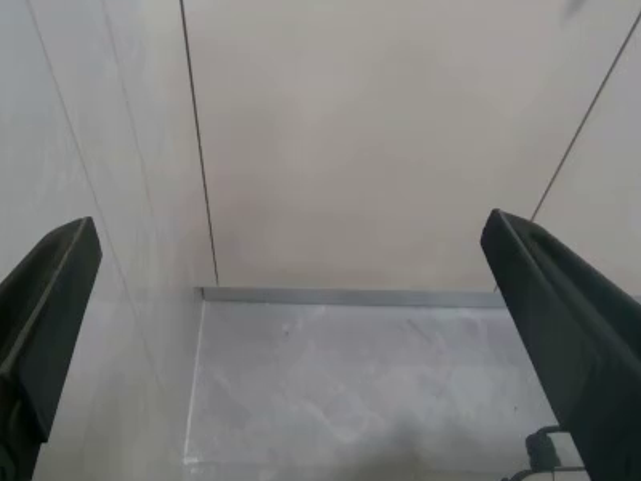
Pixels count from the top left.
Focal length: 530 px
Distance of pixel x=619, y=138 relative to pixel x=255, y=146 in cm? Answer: 37.9
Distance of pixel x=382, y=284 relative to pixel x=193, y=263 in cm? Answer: 26.3
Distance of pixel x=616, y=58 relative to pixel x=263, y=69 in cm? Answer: 31.9
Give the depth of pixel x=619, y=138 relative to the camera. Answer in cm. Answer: 59.1
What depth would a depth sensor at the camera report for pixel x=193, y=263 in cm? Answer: 66.0
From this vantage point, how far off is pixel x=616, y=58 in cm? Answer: 51.5
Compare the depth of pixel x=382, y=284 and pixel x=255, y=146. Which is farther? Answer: pixel x=382, y=284
